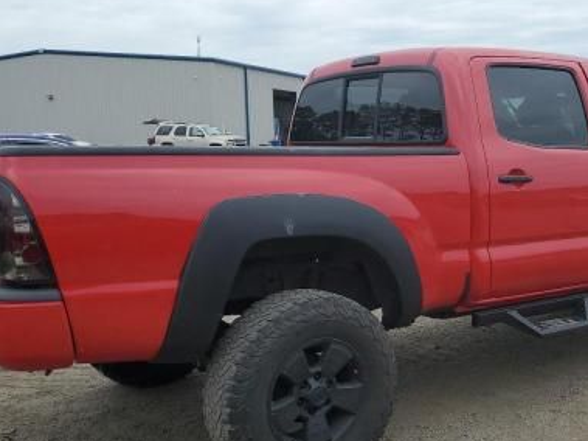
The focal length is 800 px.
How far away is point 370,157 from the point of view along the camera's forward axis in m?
3.53

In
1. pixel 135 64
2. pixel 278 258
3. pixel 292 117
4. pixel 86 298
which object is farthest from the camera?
pixel 135 64

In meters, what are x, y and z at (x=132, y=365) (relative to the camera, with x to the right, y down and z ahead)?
(-0.92, 0.83, 4.62)

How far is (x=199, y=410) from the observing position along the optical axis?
14.7 feet

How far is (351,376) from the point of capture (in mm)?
3364

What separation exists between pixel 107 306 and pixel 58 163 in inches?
21.0

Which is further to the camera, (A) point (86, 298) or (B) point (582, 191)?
(B) point (582, 191)

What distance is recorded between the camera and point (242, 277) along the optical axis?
3.52 meters

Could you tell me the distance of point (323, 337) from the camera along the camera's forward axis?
3.22 m

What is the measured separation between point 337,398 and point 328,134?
6.85 feet

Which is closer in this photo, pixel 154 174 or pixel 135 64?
pixel 154 174

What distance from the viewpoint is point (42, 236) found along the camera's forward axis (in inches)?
111

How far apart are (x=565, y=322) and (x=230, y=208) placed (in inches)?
84.4

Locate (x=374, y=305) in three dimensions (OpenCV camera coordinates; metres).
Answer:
(0.41, 0.43, 3.99)

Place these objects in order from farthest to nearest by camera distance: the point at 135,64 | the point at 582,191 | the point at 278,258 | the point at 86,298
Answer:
the point at 135,64
the point at 582,191
the point at 278,258
the point at 86,298

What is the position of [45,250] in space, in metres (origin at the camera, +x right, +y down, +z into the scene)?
(-0.85, 0.11, 2.85)

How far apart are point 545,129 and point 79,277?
2662 millimetres

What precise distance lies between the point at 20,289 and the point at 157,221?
527 mm

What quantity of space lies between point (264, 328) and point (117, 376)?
1.88m

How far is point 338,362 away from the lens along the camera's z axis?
328 cm

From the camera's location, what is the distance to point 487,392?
460 cm

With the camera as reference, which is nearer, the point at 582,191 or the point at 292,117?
the point at 582,191

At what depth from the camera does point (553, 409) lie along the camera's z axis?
422 centimetres
